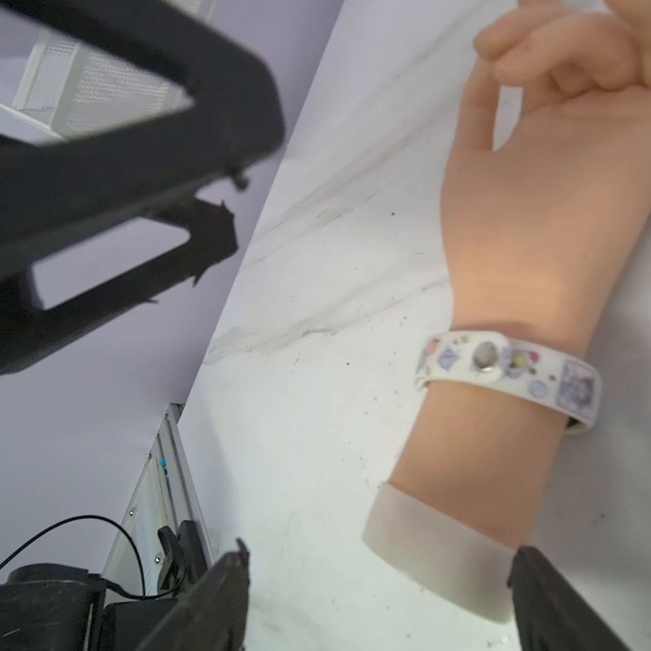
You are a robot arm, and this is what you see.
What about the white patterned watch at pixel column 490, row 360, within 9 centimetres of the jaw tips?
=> yes
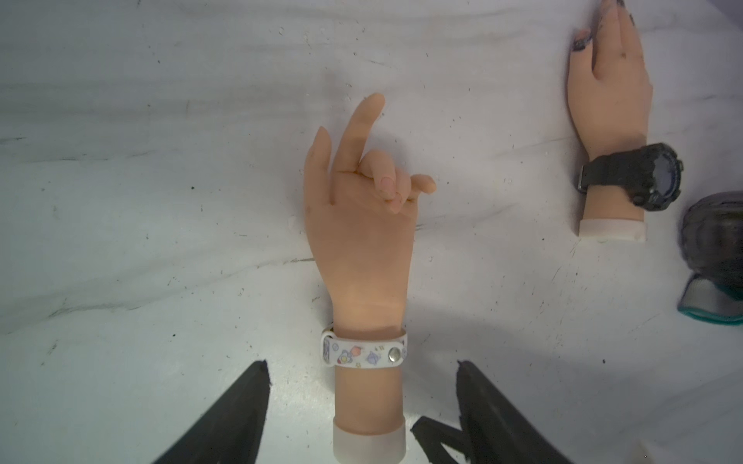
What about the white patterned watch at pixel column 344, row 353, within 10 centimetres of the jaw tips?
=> yes
